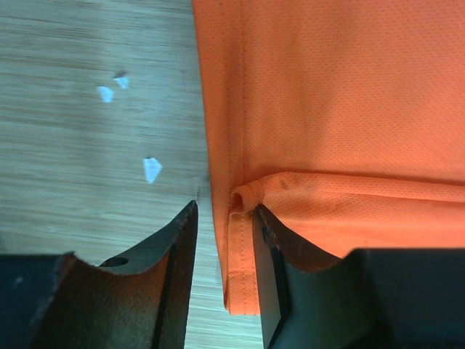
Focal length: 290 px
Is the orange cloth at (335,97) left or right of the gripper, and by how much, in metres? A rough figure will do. 0.05 metres right
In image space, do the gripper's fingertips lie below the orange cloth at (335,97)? yes
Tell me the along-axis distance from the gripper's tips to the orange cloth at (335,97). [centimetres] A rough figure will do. 2 centimetres
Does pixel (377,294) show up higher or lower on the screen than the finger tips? lower
